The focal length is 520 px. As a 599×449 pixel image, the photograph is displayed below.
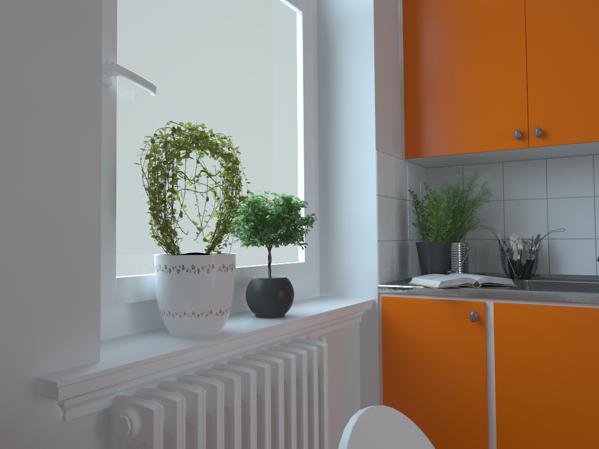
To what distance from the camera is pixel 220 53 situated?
1.69m

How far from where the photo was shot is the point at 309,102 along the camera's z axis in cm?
216

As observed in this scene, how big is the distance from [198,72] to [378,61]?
35.8 inches

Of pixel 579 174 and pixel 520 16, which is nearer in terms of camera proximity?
pixel 520 16

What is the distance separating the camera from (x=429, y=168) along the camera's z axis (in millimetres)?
2682

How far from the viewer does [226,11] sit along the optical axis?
5.64 feet

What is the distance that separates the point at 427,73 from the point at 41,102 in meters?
1.80

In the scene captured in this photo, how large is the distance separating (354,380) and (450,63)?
1419 millimetres

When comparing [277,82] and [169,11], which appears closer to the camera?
[169,11]

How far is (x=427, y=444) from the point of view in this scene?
0.67 meters

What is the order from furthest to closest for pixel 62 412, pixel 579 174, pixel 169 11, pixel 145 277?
pixel 579 174 → pixel 169 11 → pixel 145 277 → pixel 62 412

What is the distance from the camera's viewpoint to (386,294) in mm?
2092

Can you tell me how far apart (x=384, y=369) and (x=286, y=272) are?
0.57 metres

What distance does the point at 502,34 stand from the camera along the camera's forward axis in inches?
85.3

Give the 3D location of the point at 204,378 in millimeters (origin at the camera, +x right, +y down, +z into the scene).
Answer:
(-184, 371, 1202)

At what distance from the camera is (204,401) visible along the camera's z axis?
1.12 meters

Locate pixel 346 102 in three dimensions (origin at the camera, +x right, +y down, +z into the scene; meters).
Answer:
(0.26, -0.49, 2.20)

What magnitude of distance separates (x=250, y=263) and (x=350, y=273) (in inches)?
21.5

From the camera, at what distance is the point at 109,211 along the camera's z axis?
128 cm

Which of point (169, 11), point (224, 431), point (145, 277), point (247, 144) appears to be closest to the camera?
point (224, 431)

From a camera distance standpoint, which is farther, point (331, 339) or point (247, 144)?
point (331, 339)

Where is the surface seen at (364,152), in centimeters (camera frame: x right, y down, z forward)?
(33, -28, 215)

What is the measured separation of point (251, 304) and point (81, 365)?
0.66 m
